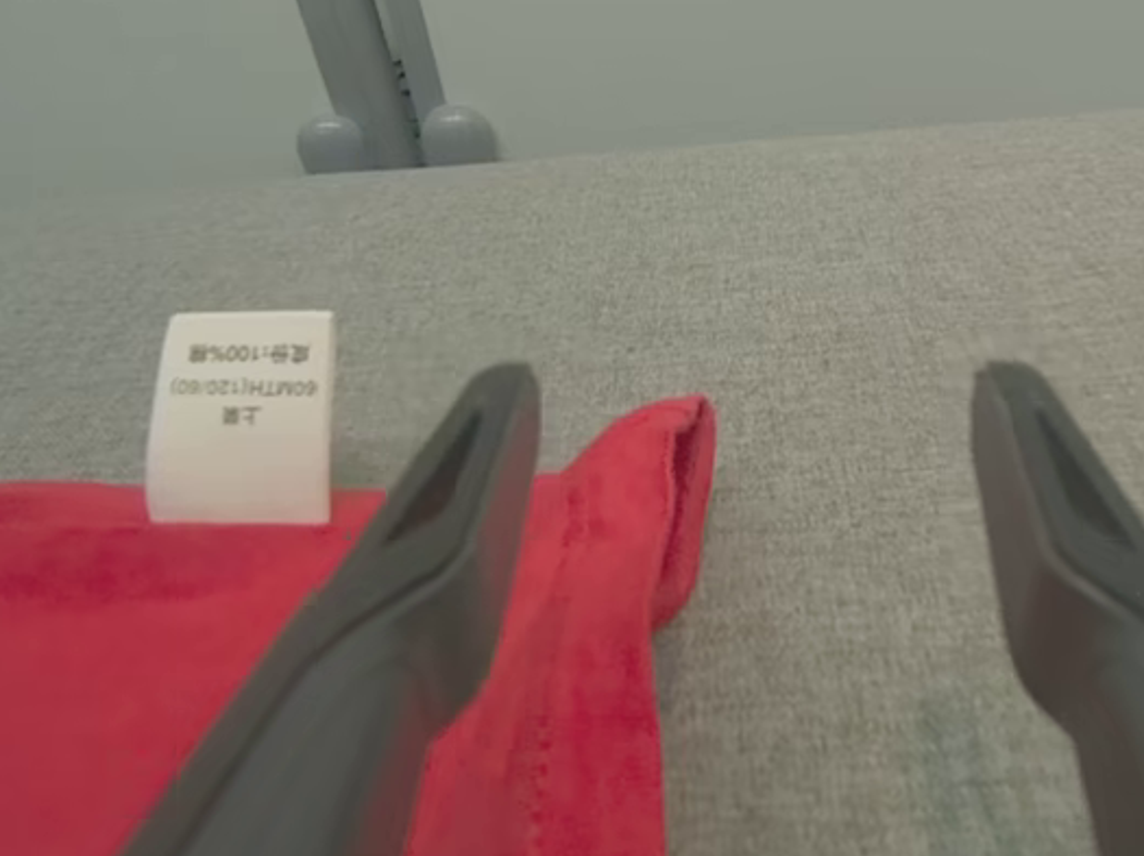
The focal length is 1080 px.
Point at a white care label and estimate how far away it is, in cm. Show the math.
Pixel: (236, 445)
Edges: (239, 520), (242, 313)
Size in the image = sqrt((242 - 239)^2 + (520 - 313)^2) = 207 px
Physical size: about 3.0 cm
Distance = focal length * physical size / size in the image = 1080 * 3.0 / 207 = 15.7 cm
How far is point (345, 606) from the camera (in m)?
0.07
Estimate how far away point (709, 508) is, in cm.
16.4
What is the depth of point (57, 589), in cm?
15.2
